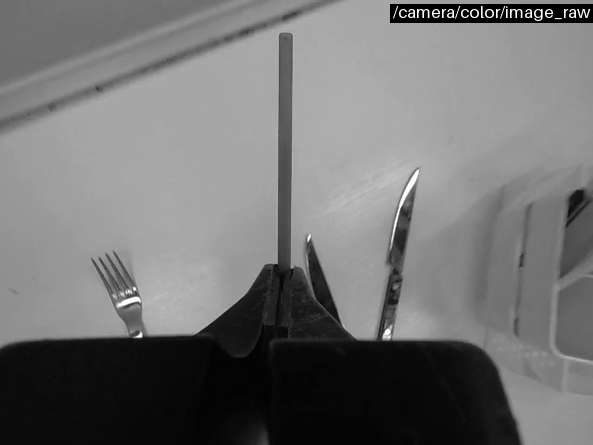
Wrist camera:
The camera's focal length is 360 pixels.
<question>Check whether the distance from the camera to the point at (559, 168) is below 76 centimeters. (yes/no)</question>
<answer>Yes</answer>
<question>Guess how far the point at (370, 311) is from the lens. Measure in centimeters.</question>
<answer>36.5</answer>
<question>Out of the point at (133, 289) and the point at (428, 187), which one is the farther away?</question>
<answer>point at (428, 187)</answer>
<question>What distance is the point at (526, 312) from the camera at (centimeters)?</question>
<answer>29.9</answer>
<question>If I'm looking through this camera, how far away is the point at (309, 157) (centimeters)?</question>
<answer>36.2</answer>
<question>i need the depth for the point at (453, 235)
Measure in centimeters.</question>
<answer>38.3</answer>
